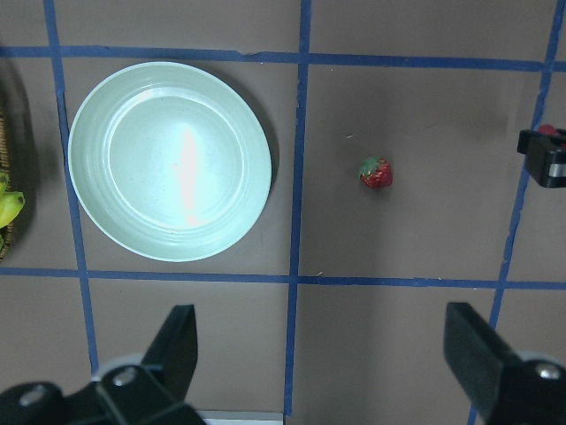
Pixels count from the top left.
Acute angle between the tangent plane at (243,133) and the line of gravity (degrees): 68°
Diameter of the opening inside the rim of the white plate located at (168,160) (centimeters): 19cm
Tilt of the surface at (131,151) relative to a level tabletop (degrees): 3°
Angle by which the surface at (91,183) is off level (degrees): 34°
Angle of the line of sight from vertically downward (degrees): 18°
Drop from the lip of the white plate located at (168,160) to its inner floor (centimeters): 2cm
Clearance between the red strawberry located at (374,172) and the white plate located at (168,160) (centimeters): 9cm
